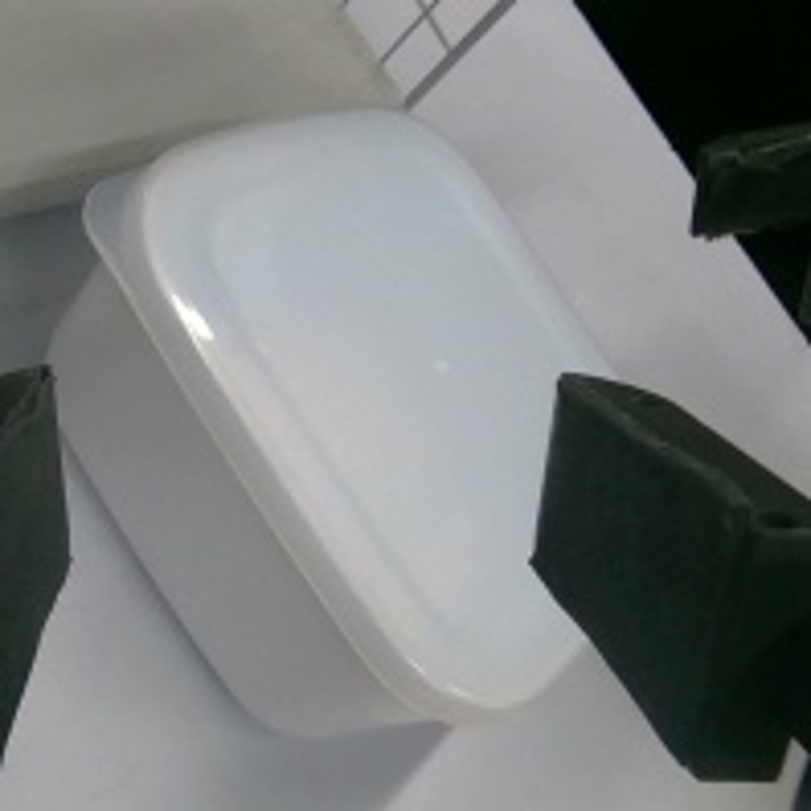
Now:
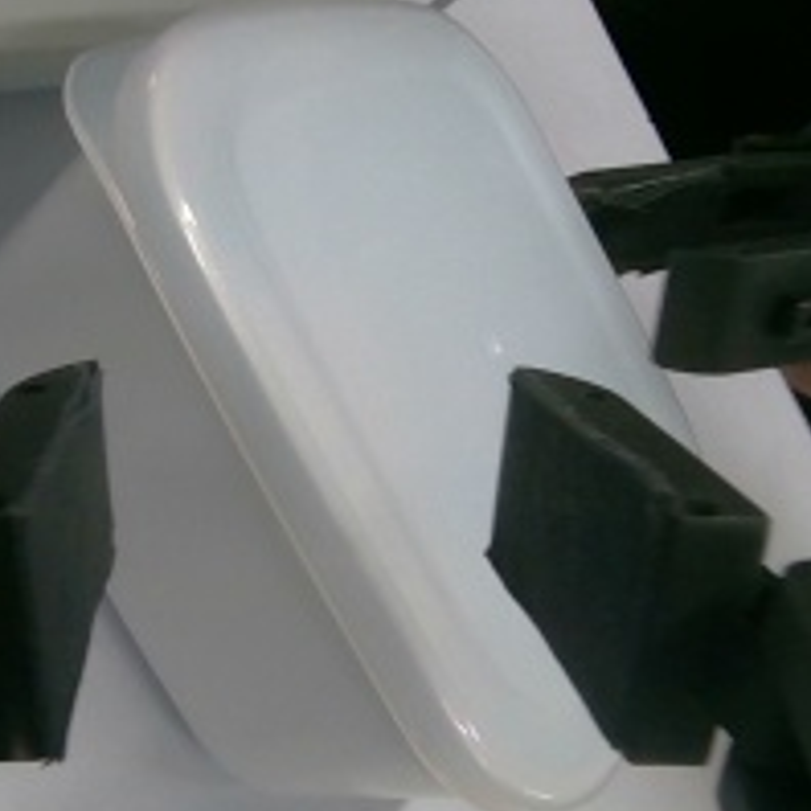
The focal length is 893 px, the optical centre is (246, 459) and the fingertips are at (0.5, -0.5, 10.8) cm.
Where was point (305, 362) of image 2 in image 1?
[271, 386]
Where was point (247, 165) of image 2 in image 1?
[223, 246]
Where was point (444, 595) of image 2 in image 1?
[397, 566]
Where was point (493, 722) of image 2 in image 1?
[440, 648]
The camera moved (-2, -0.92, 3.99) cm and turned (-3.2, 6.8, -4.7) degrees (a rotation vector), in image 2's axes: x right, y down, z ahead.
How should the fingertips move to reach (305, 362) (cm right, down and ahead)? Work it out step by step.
Same point in image 1: (271, 386)
Lens distortion: small
Without the rotation = (271, 386) rotated by (3.2, -6.8, 4.7) degrees = (173, 333)
Parallax in x = 173 - 305 = -132 px
Pixels from centre = 173 - 246 = -73 px
Depth = (focal length * move right - pixels from centre * move ahead) / parallax = (893 * (-2) - (-73) * 3.99) / (-132) = (-1786 - (-291.27)) / (-132) = -1494.73 / (-132) = 11.3 cm
Right of the camera = (x - centre x) * depth / focal length = (305 - 246) * 11.3 / 893 = 0.7 cm
Down from the camera = (y - centre y) * depth / focal length = (362 - 459) * 11.3 / 893 = -1.2 cm
From the fingertips = (right, down, depth) - fingertips = (0.7, -1.2, 11.3) - (0.5, -0.5, 10.8) = (0.2, -0.7, 0.5) cm
Between the fingers? maybe
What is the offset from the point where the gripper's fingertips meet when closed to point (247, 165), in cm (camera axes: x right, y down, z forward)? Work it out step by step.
Same point in image 1: (223, 246)
Lens distortion: small
Without the rotation = (223, 246) rotated by (3.2, -6.8, 4.7) degrees = (135, 185)
Parallax in x = 135 - 247 = -112 px
Pixels from centre = 135 - 246 = -111 px
Depth = (focal length * move right - pixels from centre * move ahead) / parallax = (893 * (-2) - (-111) * 3.99) / (-112) = (-1786 - (-442.89)) / (-112) = -1343.11 / (-112) = 12.0 cm
Right of the camera = (x - centre x) * depth / focal length = (247 - 246) * 12.0 / 893 = 0.0 cm
Down from the camera = (y - centre y) * depth / focal length = (165 - 459) * 12.0 / 893 = -4.0 cm
From the fingertips = (right, down, depth) - fingertips = (0.0, -4.0, 12.0) - (0.5, -0.5, 10.8) = (-0.5, -3.5, 1.2) cm
Between the fingers? no
